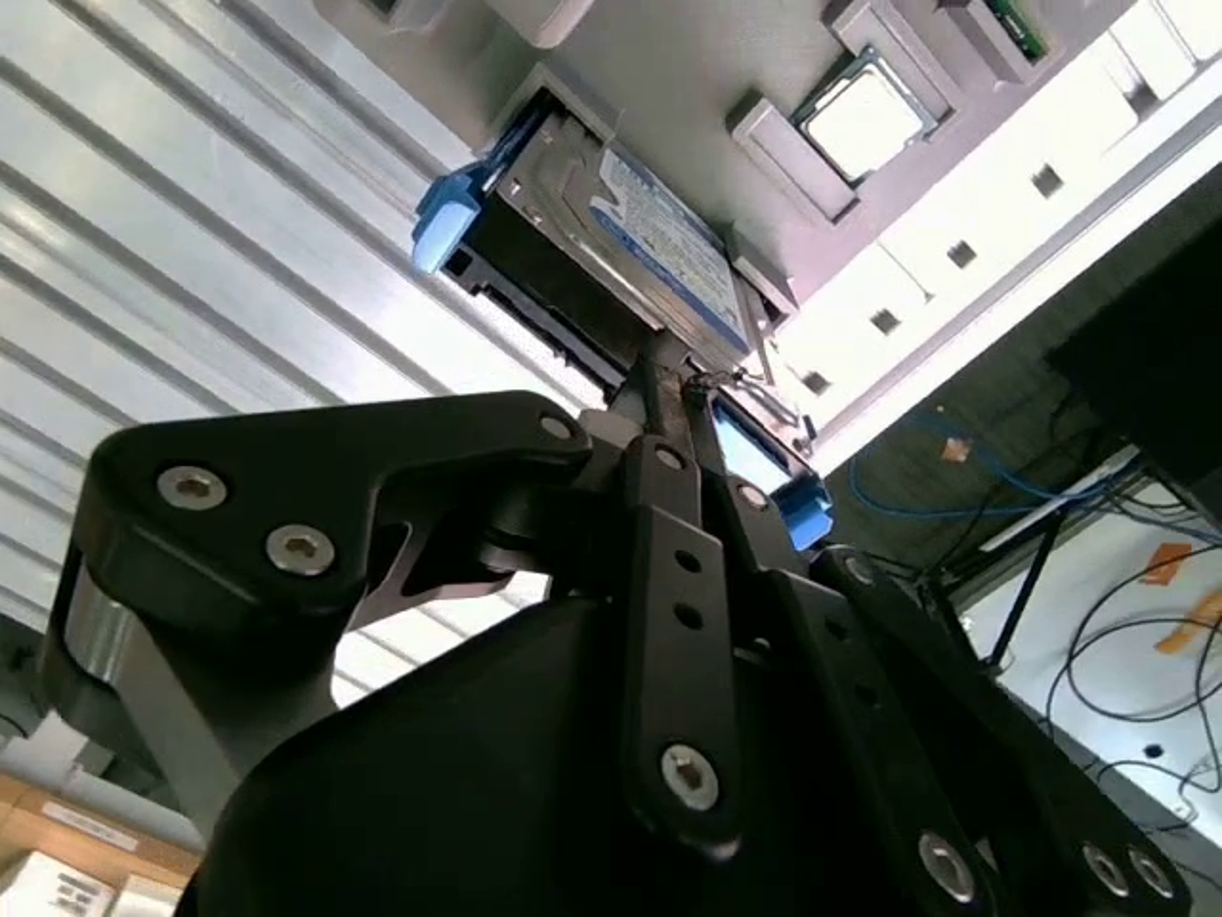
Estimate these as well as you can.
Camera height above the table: 31.2 cm
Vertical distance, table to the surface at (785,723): 25.5 cm
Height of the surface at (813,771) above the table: 26.2 cm
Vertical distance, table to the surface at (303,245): 0.0 cm
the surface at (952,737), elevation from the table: 24.7 cm
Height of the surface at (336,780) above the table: 27.6 cm
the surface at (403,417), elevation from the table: 22.7 cm
